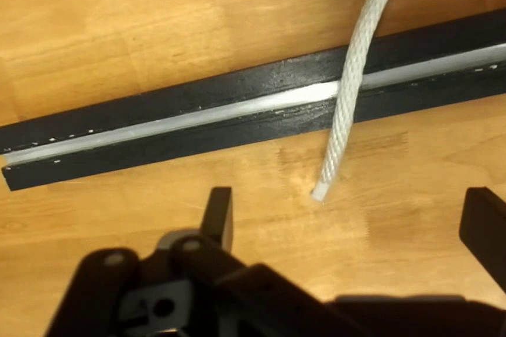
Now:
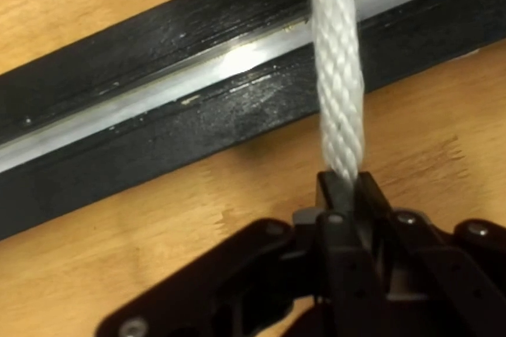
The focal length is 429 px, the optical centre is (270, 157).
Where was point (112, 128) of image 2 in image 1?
[240, 118]
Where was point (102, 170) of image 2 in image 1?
[233, 136]
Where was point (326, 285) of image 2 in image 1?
on the gripper
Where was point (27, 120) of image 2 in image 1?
[199, 107]
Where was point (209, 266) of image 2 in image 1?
on the gripper
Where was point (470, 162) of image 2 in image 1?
[410, 145]
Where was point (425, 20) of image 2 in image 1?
[395, 95]
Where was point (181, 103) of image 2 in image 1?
[274, 112]
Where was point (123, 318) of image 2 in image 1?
on the gripper
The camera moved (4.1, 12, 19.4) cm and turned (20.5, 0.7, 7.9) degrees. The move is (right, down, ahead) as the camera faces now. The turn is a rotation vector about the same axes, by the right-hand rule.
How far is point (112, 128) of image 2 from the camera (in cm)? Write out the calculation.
In image 1: (240, 118)
Lens distortion: small
Without the rotation = (240, 118) rotated by (-20.5, -0.7, -7.9) degrees = (239, 279)
Shift in y = 279 - 128 = 151 px
Pixels from centre = 279 - 157 = 122 px
Depth = (focal length * move down - pixels from centre * move ahead) / shift = (429 * 12 - 122 * 19.4) / 151 = (5148 - 2366.8) / 151 = 2781.2 / 151 = 18.4 cm
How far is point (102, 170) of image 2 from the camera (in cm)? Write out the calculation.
In image 1: (233, 136)
Lens distortion: small
Without the rotation = (233, 136) rotated by (-20.5, -0.7, -7.9) degrees = (234, 300)
Shift in x = 234 - 102 = 132 px
Pixels from centre = 234 - 270 = -36 px
Depth = (focal length * move right - pixels from centre * move ahead) / shift = (429 * 4.1 - (-36) * 19.4) / 132 = (1758.9 - (-698.4)) / 132 = 2457.3 / 132 = 18.6 cm
